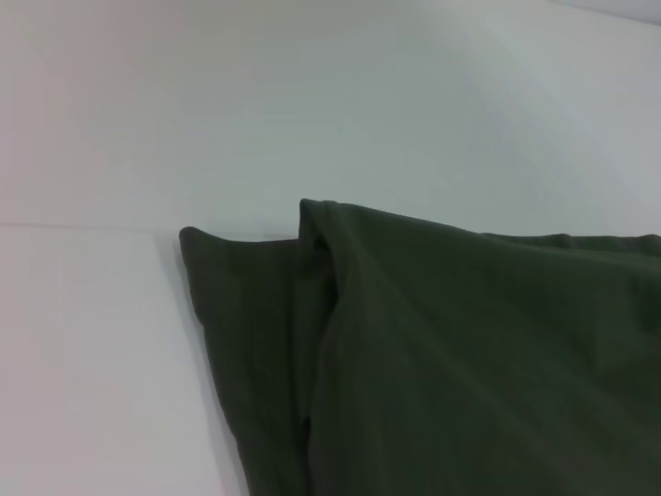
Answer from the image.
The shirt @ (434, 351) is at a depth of 320 millimeters.
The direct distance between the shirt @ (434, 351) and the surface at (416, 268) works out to 49 millimeters.
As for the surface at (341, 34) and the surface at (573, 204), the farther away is the surface at (341, 34).
